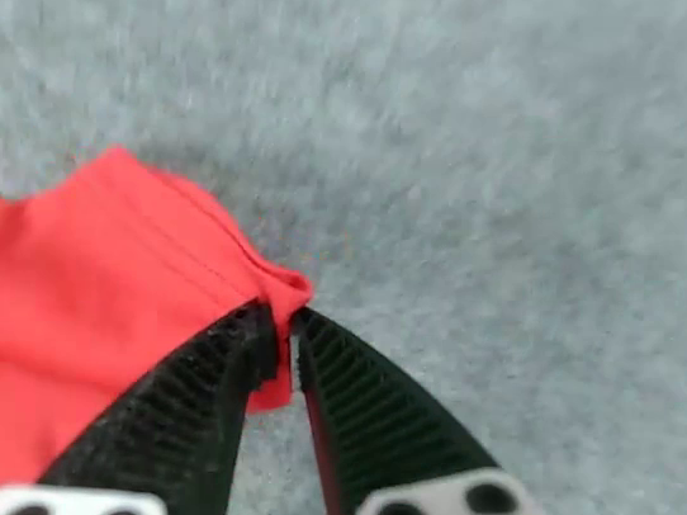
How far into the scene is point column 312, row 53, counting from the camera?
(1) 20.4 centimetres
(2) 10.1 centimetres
(1) 20.4 centimetres
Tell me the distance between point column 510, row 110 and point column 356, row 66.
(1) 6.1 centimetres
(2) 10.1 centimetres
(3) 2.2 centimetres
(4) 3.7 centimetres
(1) 6.1 centimetres
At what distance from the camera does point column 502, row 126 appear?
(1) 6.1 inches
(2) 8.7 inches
(2) 8.7 inches
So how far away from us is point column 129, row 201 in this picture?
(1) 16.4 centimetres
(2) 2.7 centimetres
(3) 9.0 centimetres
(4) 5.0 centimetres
(1) 16.4 centimetres
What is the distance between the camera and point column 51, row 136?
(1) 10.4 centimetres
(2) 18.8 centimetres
(2) 18.8 centimetres
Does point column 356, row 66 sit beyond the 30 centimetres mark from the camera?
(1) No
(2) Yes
(1) No
